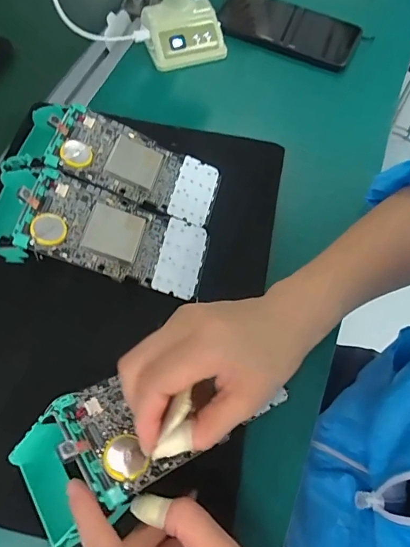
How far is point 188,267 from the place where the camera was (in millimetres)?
337

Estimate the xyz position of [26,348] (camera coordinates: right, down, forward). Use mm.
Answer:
(-147, 62, 348)

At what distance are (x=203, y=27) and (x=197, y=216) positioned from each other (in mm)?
246

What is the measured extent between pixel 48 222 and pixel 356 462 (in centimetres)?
32.6

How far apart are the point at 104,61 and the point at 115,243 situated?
0.293m

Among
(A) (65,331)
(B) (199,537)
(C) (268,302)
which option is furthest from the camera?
(A) (65,331)

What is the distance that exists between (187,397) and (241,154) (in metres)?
0.260

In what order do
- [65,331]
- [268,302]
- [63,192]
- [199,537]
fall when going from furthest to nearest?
1. [65,331]
2. [63,192]
3. [268,302]
4. [199,537]

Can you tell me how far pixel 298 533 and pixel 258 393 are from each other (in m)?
0.223

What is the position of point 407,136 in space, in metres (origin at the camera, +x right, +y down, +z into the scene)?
(0.720, -0.489, 1.531)

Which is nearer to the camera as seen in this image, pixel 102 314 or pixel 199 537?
pixel 199 537

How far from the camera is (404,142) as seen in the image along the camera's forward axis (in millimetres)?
1527

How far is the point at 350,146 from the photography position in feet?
2.665

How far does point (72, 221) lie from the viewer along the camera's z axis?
31.6 centimetres

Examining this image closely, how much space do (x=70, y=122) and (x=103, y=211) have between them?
85 millimetres

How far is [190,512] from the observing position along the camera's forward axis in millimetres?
214

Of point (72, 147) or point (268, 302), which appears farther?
point (72, 147)

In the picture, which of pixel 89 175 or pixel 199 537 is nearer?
pixel 199 537

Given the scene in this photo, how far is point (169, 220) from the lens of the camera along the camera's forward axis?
0.346m

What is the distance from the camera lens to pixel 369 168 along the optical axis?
0.839 metres

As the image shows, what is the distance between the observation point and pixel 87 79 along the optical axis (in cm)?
51.5

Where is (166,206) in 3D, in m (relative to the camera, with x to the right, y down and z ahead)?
(-0.032, -0.055, 0.350)

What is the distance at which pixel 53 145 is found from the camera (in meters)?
0.332
